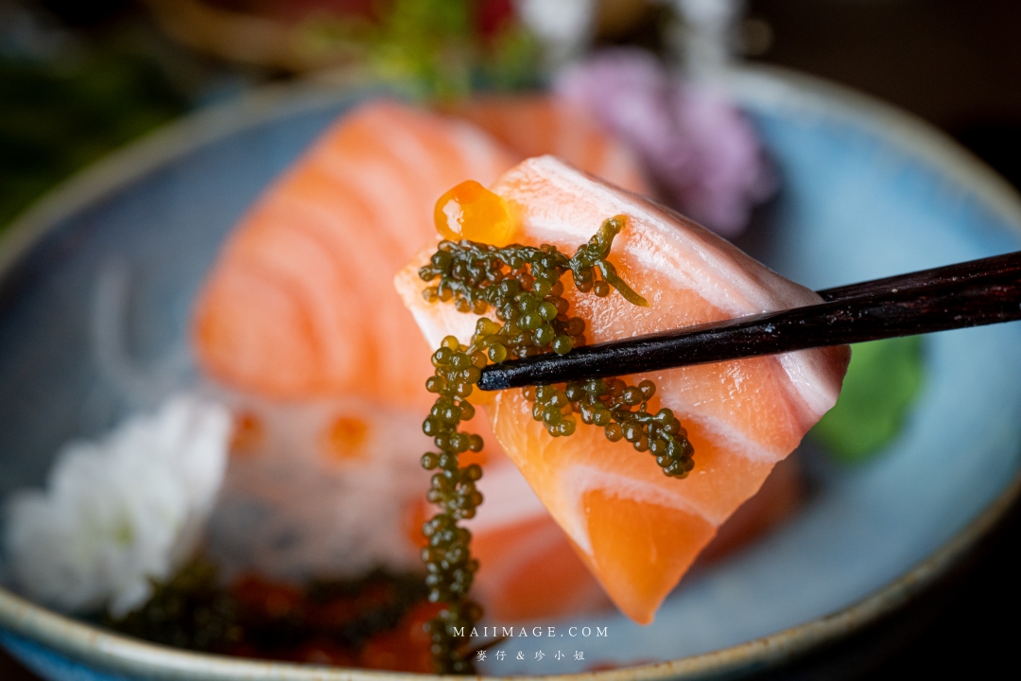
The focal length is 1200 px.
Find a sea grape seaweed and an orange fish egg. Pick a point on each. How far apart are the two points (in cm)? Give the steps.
Sea grape seaweed: at (553, 406), depth ~ 11.1 cm
Orange fish egg: at (475, 216), depth ~ 11.1 cm
Difference in the image plane ~ 1.9 cm
Depth difference = 11.1 - 11.1 = 0.0 cm
Total distance = sqrt(difference in the image plane**2 + depth difference**2) = sqrt(1.9**2 + 0.0**2) = 1.9 cm
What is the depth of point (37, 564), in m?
0.164
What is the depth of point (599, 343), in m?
0.114
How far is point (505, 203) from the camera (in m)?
0.116
